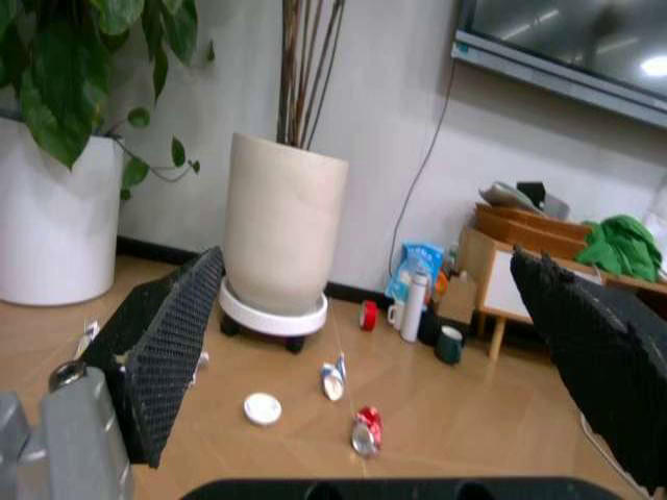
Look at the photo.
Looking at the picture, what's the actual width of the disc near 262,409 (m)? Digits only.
0.096
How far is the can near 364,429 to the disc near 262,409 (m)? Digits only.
0.257
